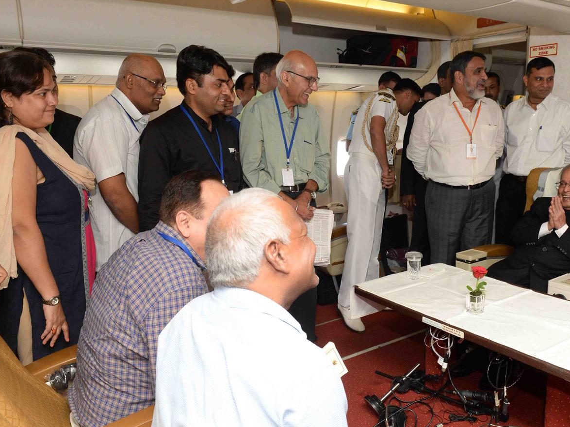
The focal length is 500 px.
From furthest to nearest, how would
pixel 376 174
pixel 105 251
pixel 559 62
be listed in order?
pixel 559 62
pixel 376 174
pixel 105 251

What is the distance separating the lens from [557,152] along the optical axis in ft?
14.3

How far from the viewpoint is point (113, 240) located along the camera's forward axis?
10.1 feet

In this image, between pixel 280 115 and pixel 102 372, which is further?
pixel 280 115

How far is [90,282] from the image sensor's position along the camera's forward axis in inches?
103

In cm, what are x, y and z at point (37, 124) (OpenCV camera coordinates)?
(-112, -40, 228)

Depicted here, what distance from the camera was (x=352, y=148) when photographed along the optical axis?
13.8ft

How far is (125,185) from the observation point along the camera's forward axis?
9.53ft

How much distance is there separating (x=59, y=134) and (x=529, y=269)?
344 centimetres

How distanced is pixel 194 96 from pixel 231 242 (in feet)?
5.80

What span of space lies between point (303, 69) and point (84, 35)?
2009 millimetres

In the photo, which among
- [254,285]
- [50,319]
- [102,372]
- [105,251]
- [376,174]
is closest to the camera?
[254,285]

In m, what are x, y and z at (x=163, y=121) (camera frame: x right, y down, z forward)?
(-0.66, -0.50, 2.72)

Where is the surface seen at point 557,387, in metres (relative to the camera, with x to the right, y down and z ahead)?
(1.26, 0.81, 2.27)

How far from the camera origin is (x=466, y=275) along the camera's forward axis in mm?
3178

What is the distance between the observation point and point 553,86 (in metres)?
4.83

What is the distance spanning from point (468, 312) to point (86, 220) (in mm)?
2008

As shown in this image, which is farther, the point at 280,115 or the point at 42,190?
the point at 280,115

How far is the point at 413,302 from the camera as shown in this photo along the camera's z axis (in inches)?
108

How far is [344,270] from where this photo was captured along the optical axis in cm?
414

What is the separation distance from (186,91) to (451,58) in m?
4.63

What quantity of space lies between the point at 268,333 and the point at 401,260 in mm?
4291

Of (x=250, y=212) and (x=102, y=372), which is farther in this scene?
(x=102, y=372)
